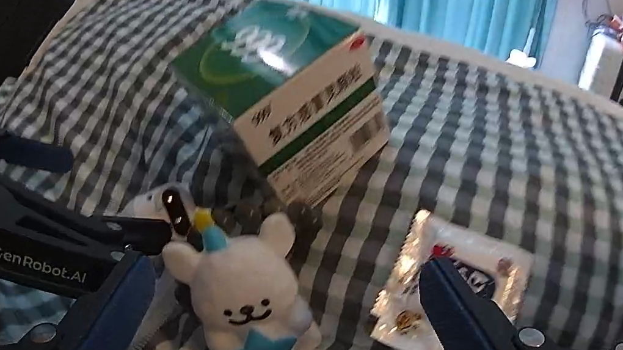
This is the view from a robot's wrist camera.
Query: Depth of the cardboard box at [286, 72] from the viewer?
Result: 167 millimetres.
